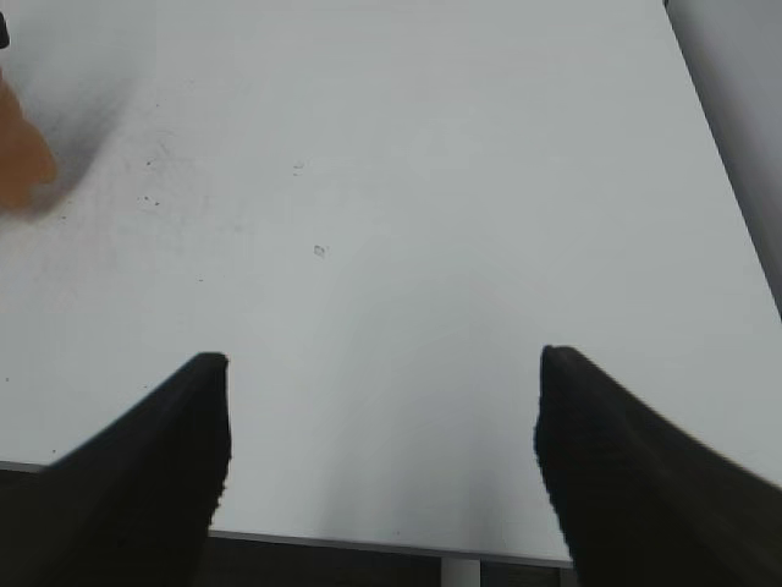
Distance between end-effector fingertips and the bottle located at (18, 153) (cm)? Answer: 36.4 cm
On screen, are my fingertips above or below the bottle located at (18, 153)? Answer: below
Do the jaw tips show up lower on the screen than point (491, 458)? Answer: no
